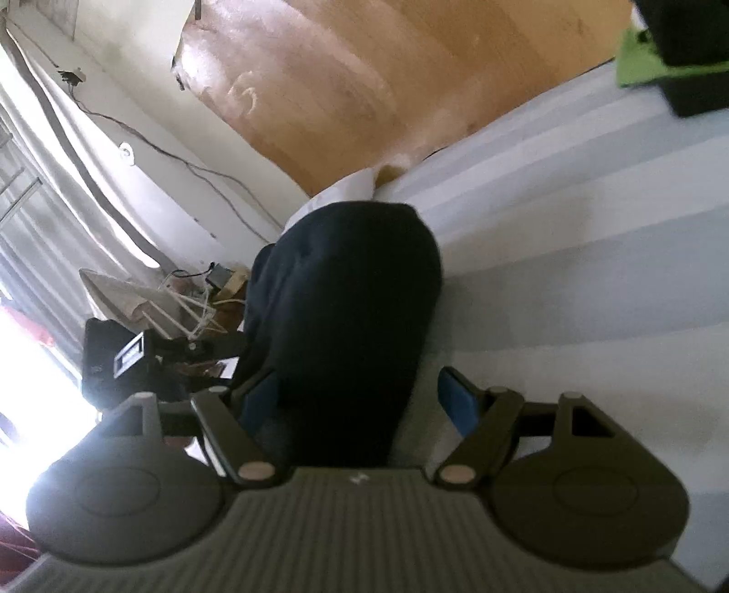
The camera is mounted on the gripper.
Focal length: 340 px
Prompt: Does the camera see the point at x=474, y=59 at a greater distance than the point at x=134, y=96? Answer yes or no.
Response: No.

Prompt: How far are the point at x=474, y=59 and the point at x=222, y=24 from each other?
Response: ~47.1 centimetres.

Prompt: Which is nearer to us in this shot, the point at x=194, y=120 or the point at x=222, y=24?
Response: The point at x=222, y=24.

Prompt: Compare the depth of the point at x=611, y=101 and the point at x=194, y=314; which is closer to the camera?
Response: The point at x=611, y=101.

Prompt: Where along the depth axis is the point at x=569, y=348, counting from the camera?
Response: ~11.4 centimetres.

